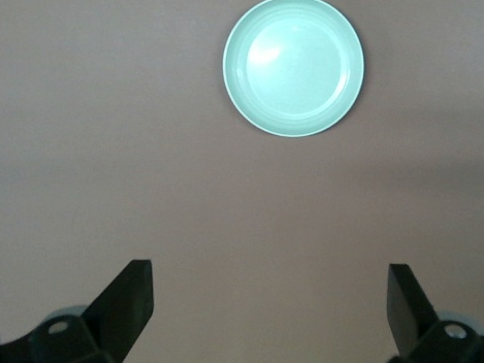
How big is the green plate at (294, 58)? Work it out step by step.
Real size ≈ 19.9 cm
Edges: (243, 115), (343, 16)
Size in pixels = √((343 - 243)² + (115 - 16)²) = 141 px
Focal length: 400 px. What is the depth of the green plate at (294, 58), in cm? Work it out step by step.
Depth = focal length × real size / size in pixels = 400 × 19.9 / 141 = 56.5 cm
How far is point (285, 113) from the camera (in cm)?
59.7
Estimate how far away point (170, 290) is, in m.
0.66
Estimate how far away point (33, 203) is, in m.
0.64
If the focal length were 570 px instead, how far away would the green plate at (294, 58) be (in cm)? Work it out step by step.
Depth = focal length × real size / size in pixels = 570 × 19.9 / 141 = 80.4 cm
